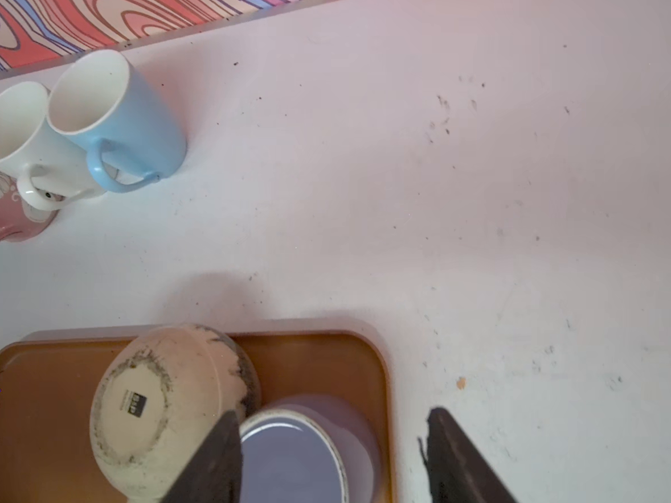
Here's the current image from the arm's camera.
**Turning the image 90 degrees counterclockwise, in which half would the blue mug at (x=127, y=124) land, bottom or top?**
Bottom.

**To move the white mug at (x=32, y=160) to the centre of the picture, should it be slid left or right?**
Right.

